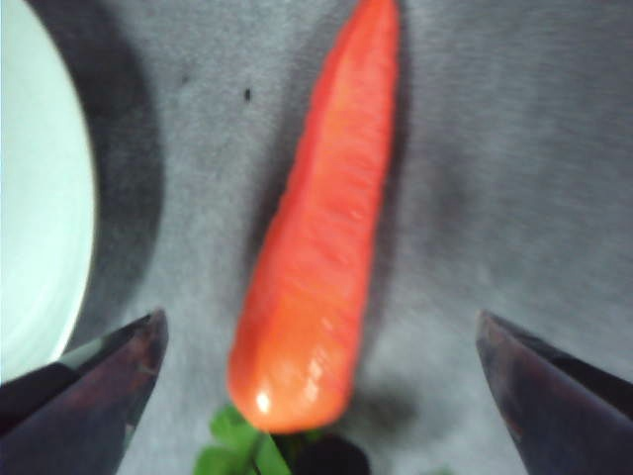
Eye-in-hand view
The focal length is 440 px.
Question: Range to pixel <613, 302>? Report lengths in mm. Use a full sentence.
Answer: From the lens, pixel <613, 302> is about 149mm away.

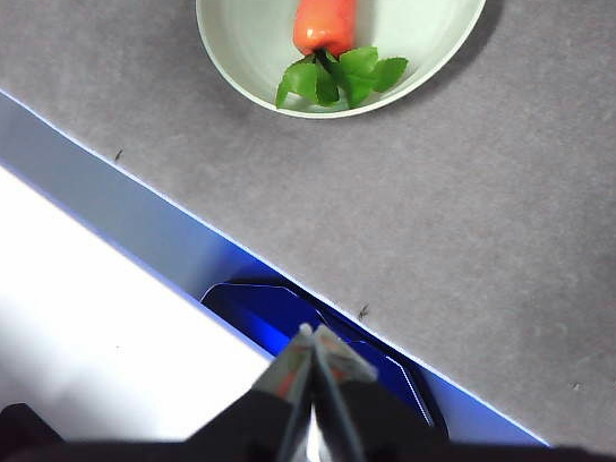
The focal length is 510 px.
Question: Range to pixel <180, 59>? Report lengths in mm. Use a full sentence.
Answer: From the lens, pixel <180, 59> is about 393mm away.

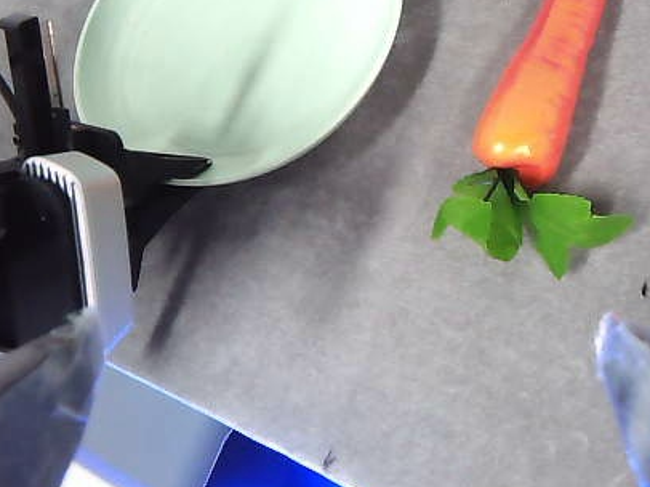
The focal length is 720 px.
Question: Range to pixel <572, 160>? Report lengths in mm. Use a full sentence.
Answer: From the lens, pixel <572, 160> is about 333mm away.

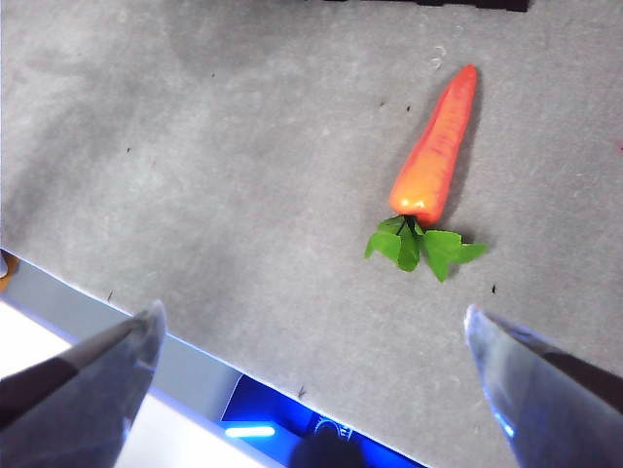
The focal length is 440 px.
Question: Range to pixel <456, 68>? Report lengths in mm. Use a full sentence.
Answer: From the lens, pixel <456, 68> is about 371mm away.

